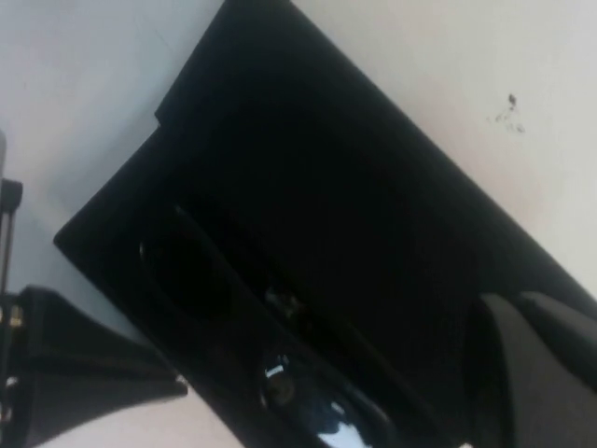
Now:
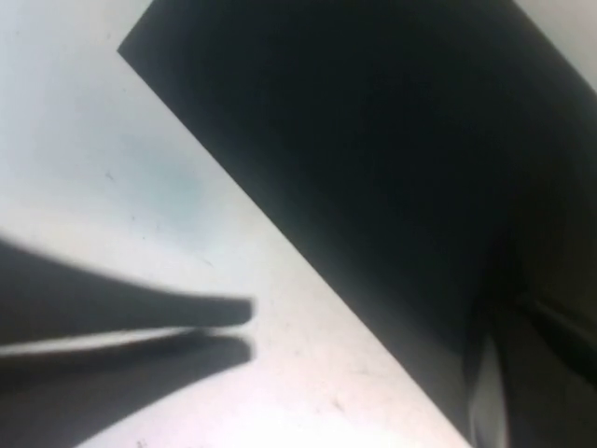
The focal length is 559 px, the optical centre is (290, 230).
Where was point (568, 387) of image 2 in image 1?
on the gripper
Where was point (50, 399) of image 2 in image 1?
out of view
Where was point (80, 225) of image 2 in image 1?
out of view
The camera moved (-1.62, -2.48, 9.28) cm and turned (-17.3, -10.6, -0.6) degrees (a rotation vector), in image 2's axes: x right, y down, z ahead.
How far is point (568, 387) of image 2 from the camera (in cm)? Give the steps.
Match in image 1: it moves with the camera, so can't triangulate
Depth by eye ≈ 8.4 cm
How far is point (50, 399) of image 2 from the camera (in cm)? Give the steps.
Match in image 1: out of view, so can't triangulate
Depth by eye ≈ 10.9 cm
